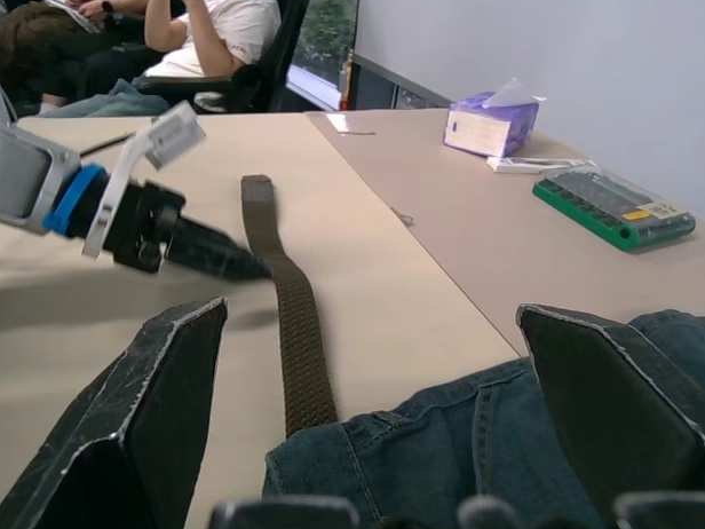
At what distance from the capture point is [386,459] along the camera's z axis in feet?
0.783

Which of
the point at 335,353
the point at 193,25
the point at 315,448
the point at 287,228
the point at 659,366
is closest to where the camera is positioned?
the point at 659,366

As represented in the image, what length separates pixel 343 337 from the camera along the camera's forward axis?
1.082 ft

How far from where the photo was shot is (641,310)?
15.33 inches

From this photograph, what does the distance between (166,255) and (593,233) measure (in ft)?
1.444

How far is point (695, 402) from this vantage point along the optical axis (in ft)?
0.202

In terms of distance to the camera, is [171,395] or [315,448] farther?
[315,448]

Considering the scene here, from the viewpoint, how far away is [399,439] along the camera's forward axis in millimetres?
250

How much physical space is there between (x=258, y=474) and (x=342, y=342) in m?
0.109

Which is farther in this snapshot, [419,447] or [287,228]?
[287,228]

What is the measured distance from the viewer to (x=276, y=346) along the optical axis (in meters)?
0.315

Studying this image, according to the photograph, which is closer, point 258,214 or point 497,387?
point 497,387

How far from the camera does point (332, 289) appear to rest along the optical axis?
1.223 feet

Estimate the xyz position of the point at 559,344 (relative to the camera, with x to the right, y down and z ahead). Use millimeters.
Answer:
(40, 16, 88)

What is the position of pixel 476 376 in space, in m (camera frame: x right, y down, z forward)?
(0.083, 0.075, 0.302)

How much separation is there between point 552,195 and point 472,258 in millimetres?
183

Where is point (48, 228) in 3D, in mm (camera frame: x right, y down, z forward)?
(-196, -23, 286)

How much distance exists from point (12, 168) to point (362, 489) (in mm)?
273

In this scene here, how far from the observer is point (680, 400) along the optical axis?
6.2cm

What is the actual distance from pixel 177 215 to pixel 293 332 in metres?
0.118

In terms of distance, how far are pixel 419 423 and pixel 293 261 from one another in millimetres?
180

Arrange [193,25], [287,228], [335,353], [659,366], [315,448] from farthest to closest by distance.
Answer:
[193,25] > [287,228] > [335,353] > [315,448] > [659,366]

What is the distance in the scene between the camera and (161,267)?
367 millimetres
